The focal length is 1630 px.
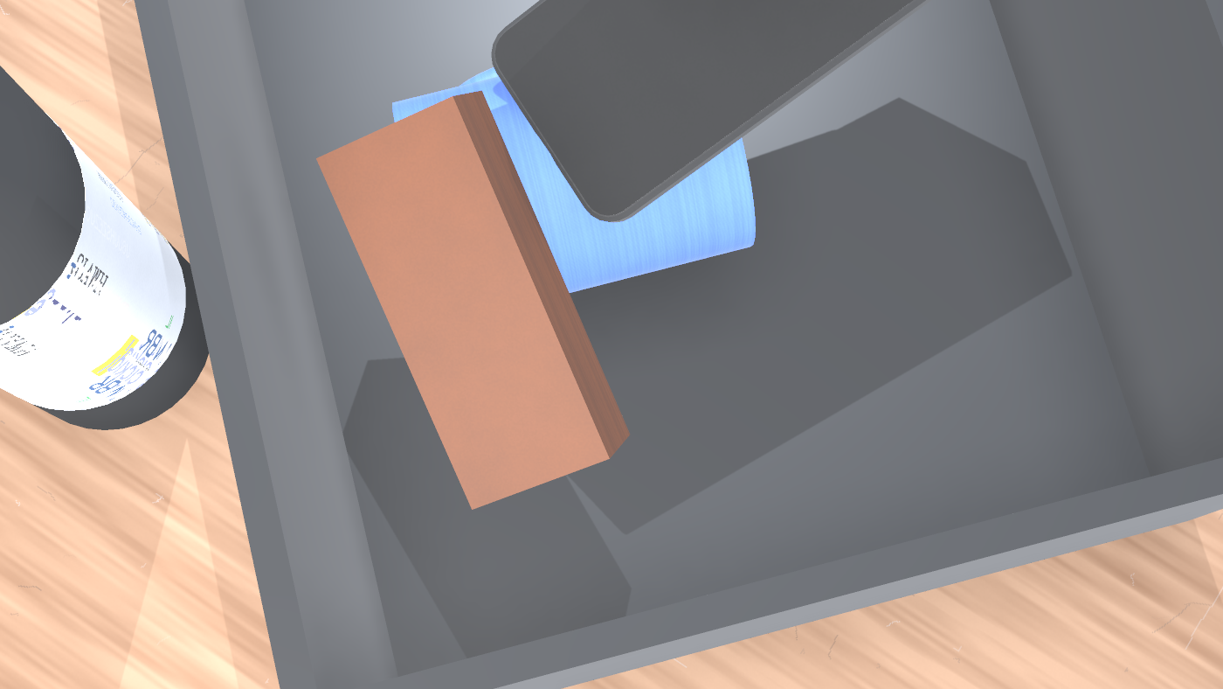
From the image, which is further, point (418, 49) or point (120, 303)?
point (418, 49)

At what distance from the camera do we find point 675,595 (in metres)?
0.588

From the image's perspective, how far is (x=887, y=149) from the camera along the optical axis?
2.049 feet

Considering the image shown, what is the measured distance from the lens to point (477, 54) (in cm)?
63.4

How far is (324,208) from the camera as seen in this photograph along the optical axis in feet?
2.037

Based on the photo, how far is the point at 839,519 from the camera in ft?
1.946

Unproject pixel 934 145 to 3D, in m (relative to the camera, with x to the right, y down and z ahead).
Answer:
(0.123, -0.076, 0.625)

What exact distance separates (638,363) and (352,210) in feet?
0.468

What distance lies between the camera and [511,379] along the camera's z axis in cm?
50.7

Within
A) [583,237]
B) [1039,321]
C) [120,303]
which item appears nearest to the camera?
[120,303]

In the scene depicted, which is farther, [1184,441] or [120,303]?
[1184,441]

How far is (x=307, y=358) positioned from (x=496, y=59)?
121 mm

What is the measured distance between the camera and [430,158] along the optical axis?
49.8 cm

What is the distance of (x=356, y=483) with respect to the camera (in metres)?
0.597

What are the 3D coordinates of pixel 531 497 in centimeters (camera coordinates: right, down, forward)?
(-2.9, 5.6, 59.6)

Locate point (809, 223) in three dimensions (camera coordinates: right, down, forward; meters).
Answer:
(0.075, -0.046, 0.618)

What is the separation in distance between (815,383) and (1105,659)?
143 millimetres

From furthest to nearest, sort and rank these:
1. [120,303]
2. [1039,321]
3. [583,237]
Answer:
[1039,321] → [583,237] → [120,303]

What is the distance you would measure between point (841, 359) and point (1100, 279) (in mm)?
98

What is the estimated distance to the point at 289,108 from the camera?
630mm

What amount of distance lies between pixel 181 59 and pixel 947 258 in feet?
0.973

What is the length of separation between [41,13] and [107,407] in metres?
0.175

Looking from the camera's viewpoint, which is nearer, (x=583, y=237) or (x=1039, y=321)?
(x=583, y=237)
